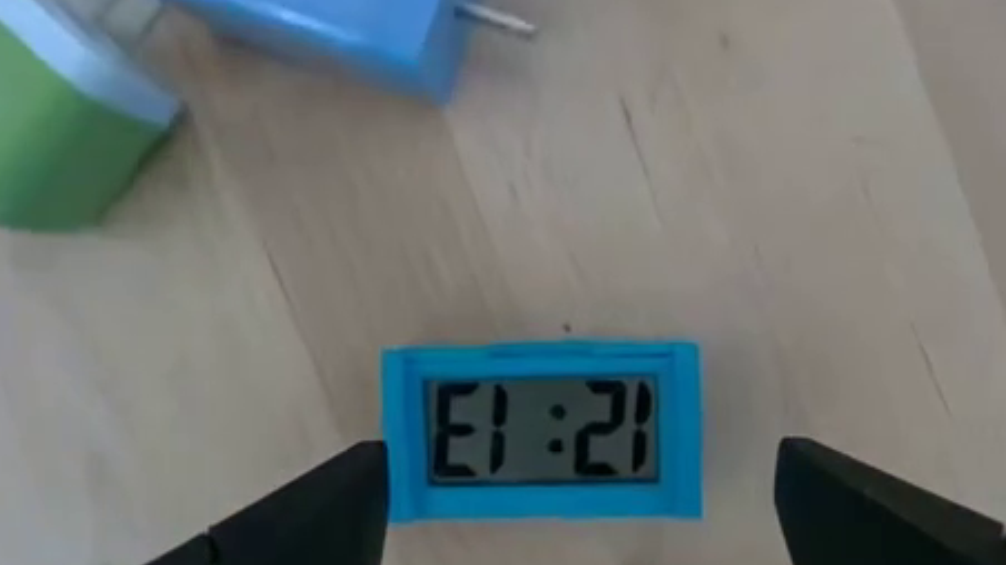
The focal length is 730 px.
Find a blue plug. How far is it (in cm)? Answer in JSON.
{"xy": [350, 1], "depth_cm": 12.7}
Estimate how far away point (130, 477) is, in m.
0.165
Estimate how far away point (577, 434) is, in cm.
14.5
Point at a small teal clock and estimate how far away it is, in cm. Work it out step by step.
Pixel: (546, 430)
Edge pixels: (383, 433), (699, 428)
Size in pixels = √((699 − 383)² + (433 − 428)²) = 316 px
Actual size ≈ 6.2 cm
Depth = focal length × actual size ÷ size in pixels = 730 × 6.2 ÷ 316 = 14.3 cm
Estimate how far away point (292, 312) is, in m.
0.159
